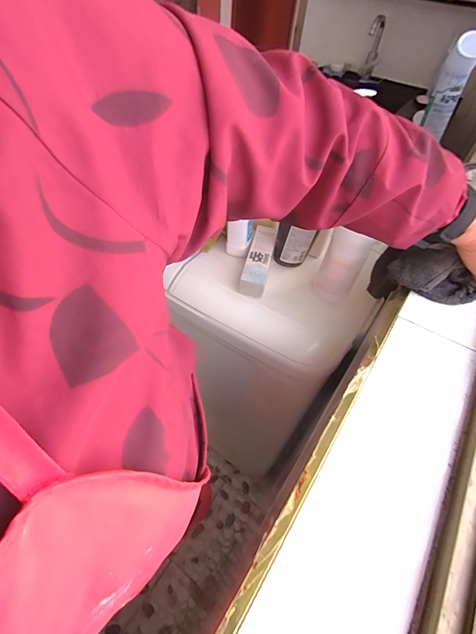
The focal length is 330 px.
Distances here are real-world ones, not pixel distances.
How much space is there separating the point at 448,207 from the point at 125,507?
36.5 cm

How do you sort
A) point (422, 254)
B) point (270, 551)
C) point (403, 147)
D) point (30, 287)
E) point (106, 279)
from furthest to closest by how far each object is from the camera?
point (422, 254) → point (403, 147) → point (270, 551) → point (106, 279) → point (30, 287)

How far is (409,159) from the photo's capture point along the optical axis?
0.921 ft

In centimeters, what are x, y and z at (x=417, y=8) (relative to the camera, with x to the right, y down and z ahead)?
(77.3, -134.0, 148.0)

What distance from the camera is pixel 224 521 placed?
115.4 cm

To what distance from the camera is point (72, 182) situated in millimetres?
135

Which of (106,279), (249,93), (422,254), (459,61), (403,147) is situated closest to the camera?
(106,279)

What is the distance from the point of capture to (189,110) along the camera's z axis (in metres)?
0.176

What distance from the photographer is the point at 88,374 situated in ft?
0.519

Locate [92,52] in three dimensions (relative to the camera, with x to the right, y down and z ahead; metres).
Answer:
(-0.062, -0.112, 0.139)

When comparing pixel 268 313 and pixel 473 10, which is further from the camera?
pixel 473 10

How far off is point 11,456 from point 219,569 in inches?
47.07

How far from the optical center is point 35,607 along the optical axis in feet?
0.509

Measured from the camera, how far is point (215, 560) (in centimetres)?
107.4

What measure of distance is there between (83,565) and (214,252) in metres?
0.582

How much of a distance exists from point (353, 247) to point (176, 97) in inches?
16.11

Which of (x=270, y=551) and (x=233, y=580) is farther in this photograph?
(x=233, y=580)

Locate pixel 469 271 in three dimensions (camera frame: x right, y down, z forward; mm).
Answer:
(286, -56, 420)

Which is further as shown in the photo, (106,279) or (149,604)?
(149,604)

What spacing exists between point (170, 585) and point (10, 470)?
1182 millimetres

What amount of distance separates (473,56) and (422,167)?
2.637 ft

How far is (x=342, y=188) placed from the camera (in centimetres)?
29.1

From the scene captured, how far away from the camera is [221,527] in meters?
1.143
